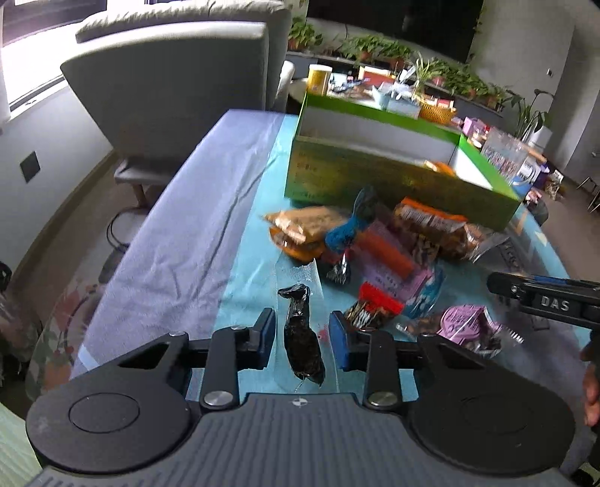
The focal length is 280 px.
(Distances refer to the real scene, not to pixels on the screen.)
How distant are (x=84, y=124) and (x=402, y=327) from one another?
54.01 inches

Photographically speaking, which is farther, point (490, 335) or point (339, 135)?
point (339, 135)

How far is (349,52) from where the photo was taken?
2.02 m

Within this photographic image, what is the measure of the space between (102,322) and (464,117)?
3052 millimetres

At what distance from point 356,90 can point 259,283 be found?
1.12m

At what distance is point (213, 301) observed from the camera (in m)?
0.20

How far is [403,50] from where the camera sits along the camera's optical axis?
1.90 metres

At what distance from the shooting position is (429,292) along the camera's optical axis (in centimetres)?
21.6

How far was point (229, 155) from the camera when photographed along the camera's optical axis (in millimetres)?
347

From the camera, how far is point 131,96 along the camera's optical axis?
554 millimetres

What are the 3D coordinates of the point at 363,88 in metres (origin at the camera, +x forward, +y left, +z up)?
(1.063, -0.276, 0.710)

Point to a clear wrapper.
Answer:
(302, 343)

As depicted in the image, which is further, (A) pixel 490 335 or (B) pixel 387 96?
(B) pixel 387 96

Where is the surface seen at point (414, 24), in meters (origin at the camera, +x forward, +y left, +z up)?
(1.775, -1.049, 2.071)

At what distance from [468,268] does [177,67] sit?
66.7 centimetres

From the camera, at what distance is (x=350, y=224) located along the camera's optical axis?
220 mm

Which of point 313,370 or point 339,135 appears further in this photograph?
point 339,135

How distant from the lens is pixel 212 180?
0.30 m
